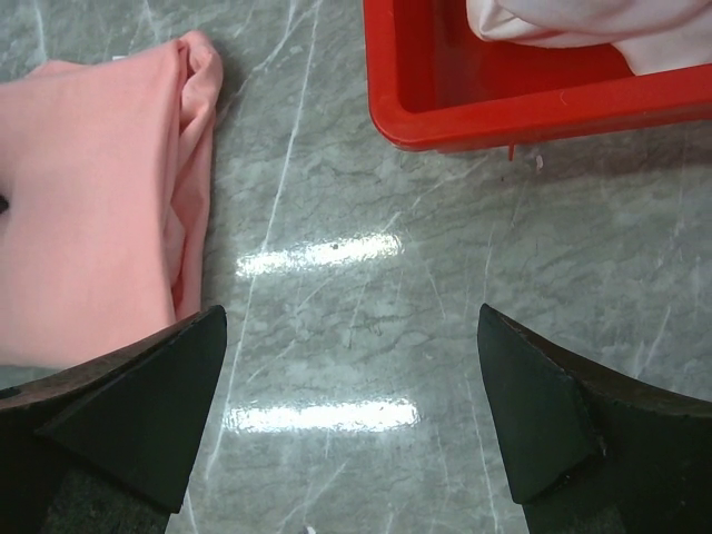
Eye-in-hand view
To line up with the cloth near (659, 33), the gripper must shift right.
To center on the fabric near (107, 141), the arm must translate left.
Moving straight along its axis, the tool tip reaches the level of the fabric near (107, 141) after 181 mm.
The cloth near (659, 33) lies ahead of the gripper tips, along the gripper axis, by 135 mm.
